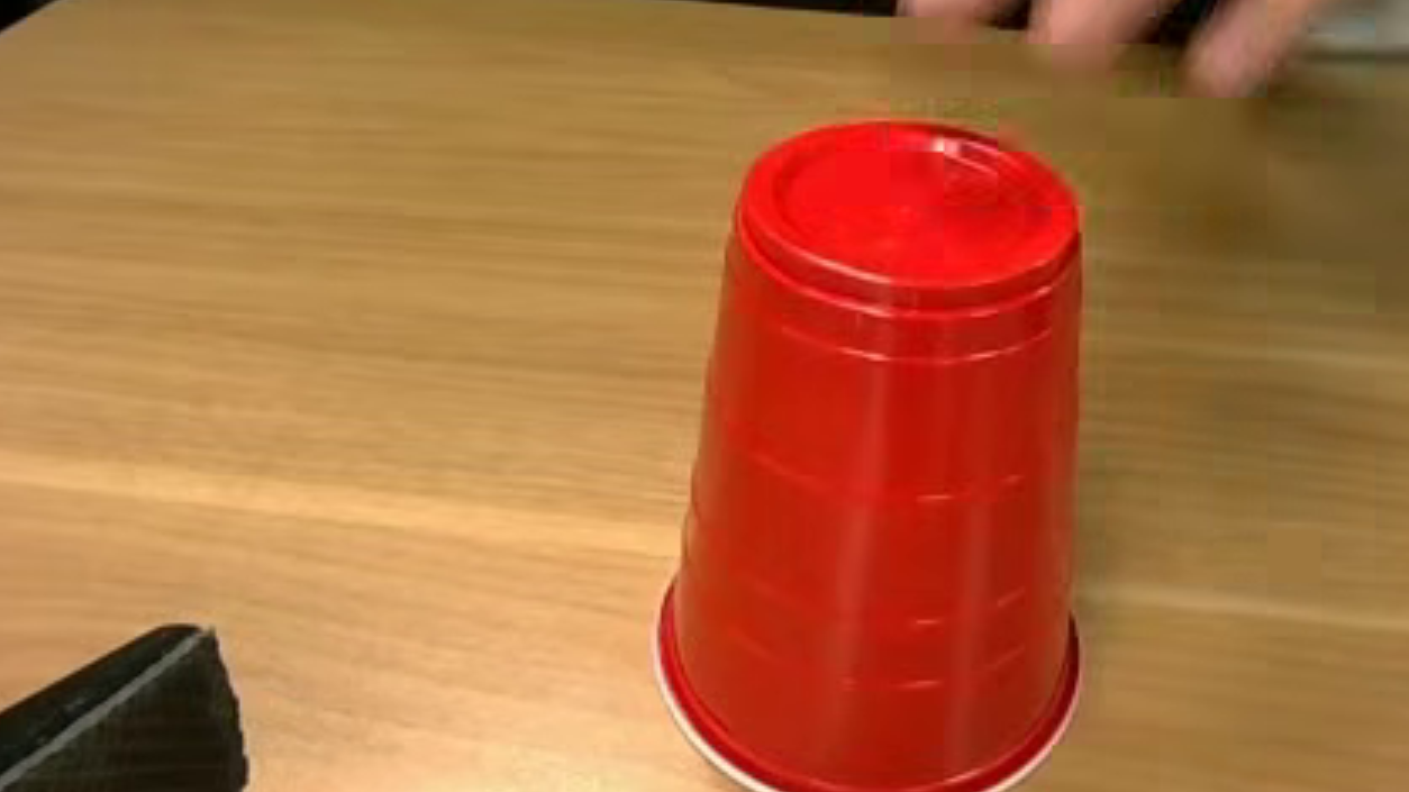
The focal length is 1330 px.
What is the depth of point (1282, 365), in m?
0.398
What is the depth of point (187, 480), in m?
0.325
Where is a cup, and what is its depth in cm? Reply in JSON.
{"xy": [861, 628], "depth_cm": 24.0}
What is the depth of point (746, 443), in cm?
23.6
